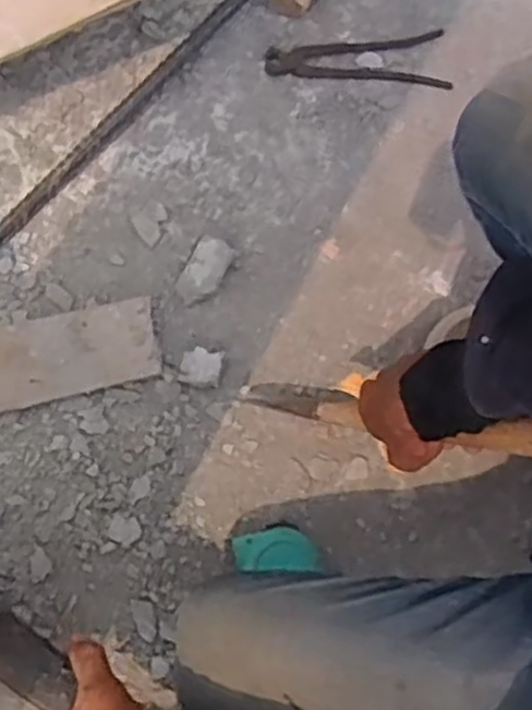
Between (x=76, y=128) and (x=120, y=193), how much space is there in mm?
100

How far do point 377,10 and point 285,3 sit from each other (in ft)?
0.371

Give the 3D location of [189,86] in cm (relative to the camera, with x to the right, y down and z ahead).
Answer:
(-8.9, -31.0, 93.8)

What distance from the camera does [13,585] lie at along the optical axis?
77.4cm

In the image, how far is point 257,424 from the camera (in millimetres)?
836

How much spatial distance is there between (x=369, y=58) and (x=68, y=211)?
39.2 centimetres

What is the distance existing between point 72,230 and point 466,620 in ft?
1.821

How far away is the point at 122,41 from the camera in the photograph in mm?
942

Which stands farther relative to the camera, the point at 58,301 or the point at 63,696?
the point at 58,301

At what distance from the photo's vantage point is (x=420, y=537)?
81.5cm

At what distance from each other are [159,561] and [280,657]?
0.789 feet

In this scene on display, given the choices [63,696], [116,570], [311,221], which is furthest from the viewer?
[311,221]

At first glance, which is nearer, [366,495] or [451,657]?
[451,657]

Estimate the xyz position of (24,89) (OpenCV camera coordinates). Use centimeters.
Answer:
(-27.4, -30.0, 91.0)

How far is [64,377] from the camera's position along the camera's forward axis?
0.815 metres

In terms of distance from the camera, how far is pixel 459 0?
3.247ft

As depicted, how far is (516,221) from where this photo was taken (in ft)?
1.777

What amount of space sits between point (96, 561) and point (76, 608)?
4.5 cm

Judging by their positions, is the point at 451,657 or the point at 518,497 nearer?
the point at 451,657

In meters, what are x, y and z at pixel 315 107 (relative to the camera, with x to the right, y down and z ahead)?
(0.057, -0.283, 0.934)

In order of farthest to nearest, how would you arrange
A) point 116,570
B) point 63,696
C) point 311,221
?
point 311,221, point 116,570, point 63,696

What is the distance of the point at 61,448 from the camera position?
0.813 meters

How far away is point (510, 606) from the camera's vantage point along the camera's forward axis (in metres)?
0.576
